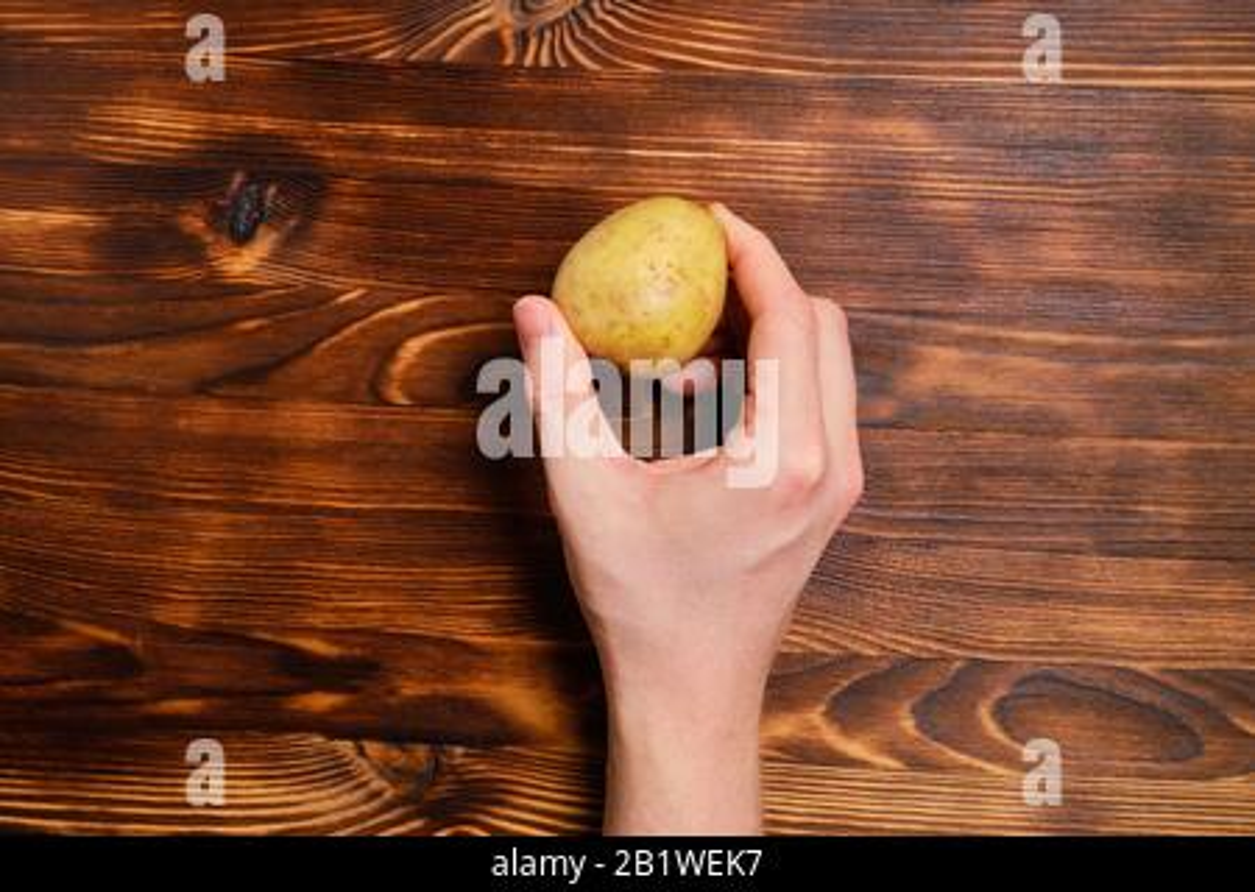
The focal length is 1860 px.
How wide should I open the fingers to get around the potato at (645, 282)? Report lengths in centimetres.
5.9 centimetres wide.

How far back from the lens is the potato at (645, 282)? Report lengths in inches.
Depth: 26.5 inches.

